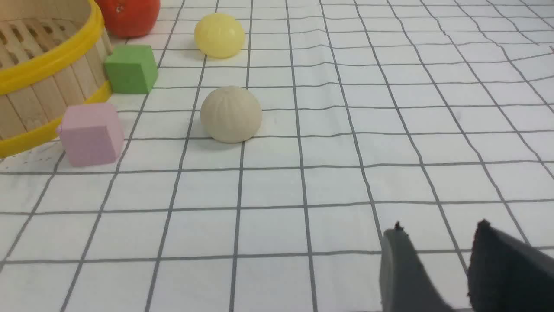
Operator: Which one is farther, camera-wise: the pink cube located at x=92, y=133 or the green cube located at x=130, y=69?
Robot: green cube
Operator: What depth would a depth sensor at the camera report for the pale yellow bun located at x=219, y=34? In centimeters, please. Number only.
Robot: 41.8
Operator: How far is the cream-beige bun located at x=231, y=114 from where the picture was taken? In centimeters, please. Number only.
Robot: 31.3
Operator: Compute the depth of the red tomato located at x=127, y=14 in camera coordinates. In centimeters, please. Number only.
Robot: 43.9
Operator: Depth of the surface at x=293, y=46 from the viewer? In centimeters, please. Number only.
Robot: 46.1
